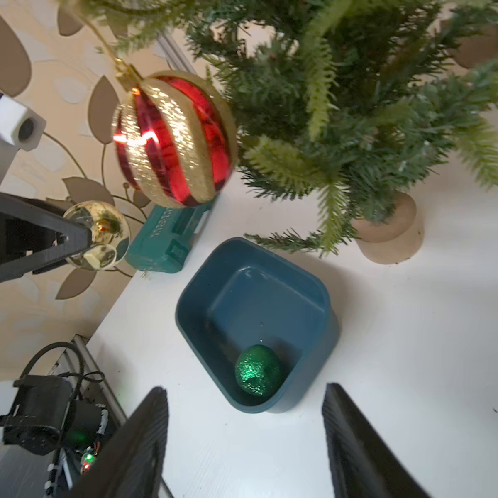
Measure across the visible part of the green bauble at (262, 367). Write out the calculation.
Physical size ≈ 5.5 cm
Endpoints: (242, 388), (276, 354)
Size in pixels = sqrt((276 - 242)^2 + (388 - 354)^2) = 48 px
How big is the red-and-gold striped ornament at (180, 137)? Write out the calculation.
Physical size ≈ 7.1 cm
Endpoints: (117, 152), (235, 126)
Size in pixels = sqrt((235 - 117)^2 + (152 - 126)^2) = 121 px
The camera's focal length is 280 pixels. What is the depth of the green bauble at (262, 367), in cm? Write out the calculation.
Depth = focal length * physical size / size in pixels = 280 * 5.5 / 48 = 32.1 cm
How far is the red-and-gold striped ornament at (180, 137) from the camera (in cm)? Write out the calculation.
Depth = focal length * physical size / size in pixels = 280 * 7.1 / 121 = 16.4 cm
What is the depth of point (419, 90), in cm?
15.8
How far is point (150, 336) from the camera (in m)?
0.558
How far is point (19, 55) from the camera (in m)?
0.603
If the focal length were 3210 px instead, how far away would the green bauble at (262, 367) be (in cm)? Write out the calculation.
Depth = focal length * physical size / size in pixels = 3210 * 5.5 / 48 = 367.8 cm
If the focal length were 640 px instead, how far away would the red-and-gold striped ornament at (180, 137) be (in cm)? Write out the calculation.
Depth = focal length * physical size / size in pixels = 640 * 7.1 / 121 = 37.6 cm
